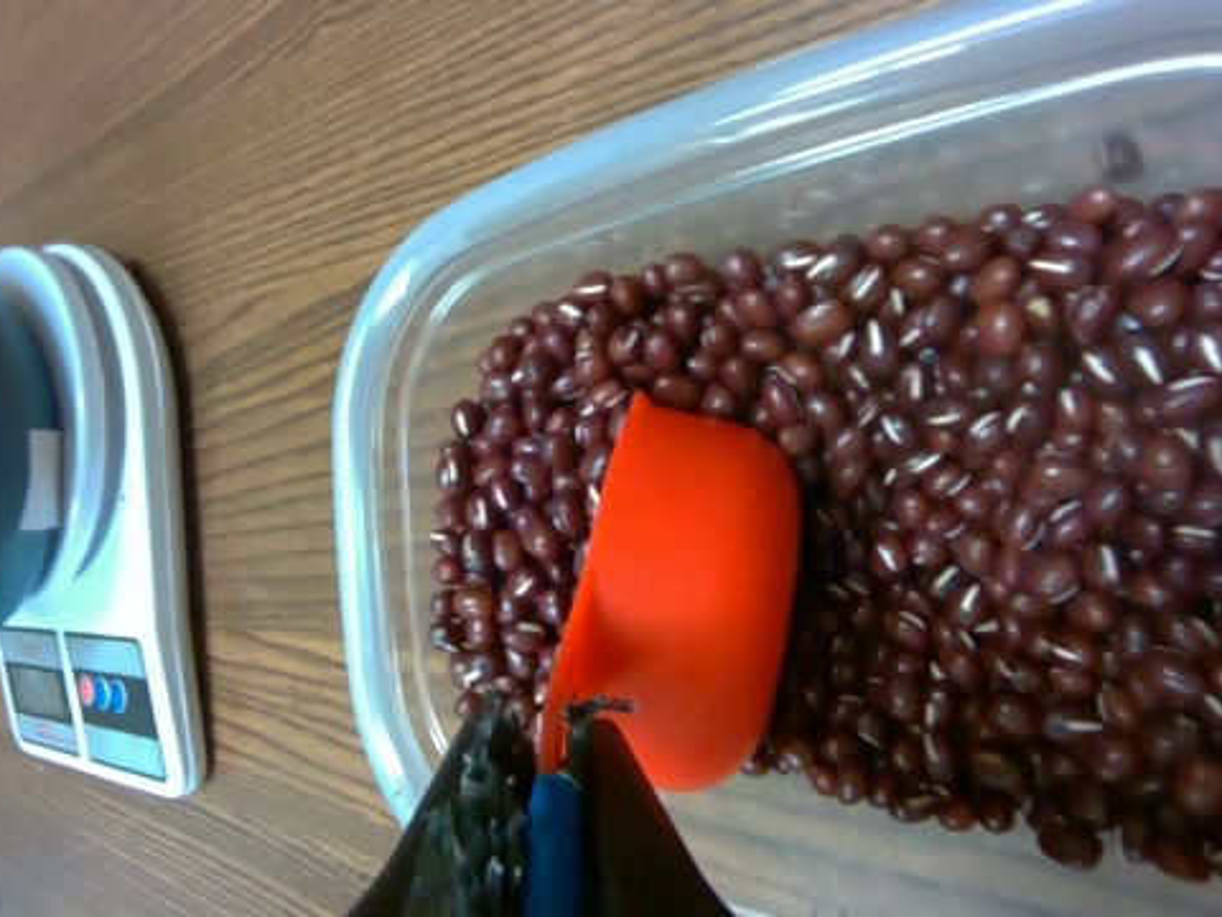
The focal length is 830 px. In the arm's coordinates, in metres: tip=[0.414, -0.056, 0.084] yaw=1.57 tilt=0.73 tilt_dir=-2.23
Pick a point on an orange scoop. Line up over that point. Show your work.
Orange scoop: at (678, 627)
Spot straight below the gripper: (677, 700)
Error right in the image ≈ 0.000 m
Error up in the image ≈ 0.010 m
Image right, in the arm's axes = (cos(yaw), sin(yaw)) = (cos(1.57), sin(1.57)) = (0.001, 1.000)
Image up, in the arm's axes = (-sin(yaw), cos(yaw)) = (-1.000, 0.001)
Move = error right × image right + error up × image up = 0.000 × (0.001, 1.000) + 0.010 × (-1.000, 0.001) = (-0.010, 0.000) m
New position = tip + move = (0.414, -0.056) + (-0.010, 0.000) = (0.404, -0.056) m
Distance to move = √((-0.010)² + 0.000²) = 0.010 m
Lined up to begin with (within 0.02 m)? 0.010 < 0.02, so yes
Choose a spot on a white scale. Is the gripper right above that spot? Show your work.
White scale: at (95, 645)
Spot straight below the gripper: (677, 700)
Error right in the image ≈ -0.285 m
Error up in the image ≈ -0.044 m (measured parallel to the ground, though from here the point appears above the landing spot)
Image right, in the arm's axes = (cos(yaw), sin(yaw)) = (cos(1.57), sin(1.57)) = (0.001, 1.000)
Image up, in the arm's axes = (-sin(yaw), cos(yaw)) = (-1.000, 0.001)
Move = error right × image right + error up × image up = -0.285 × (0.001, 1.000) + (-0.044) × (-1.000, 0.001) = (0.044, -0.285) m
New position = tip + move = (0.414, -0.056) + (0.044, -0.285) = (0.458, -0.341) m
Distance to move = √(0.044² + (-0.285)²) = 0.288 m
Lined up (within 0.02 m)? 0.288 ≥ 0.02, so no
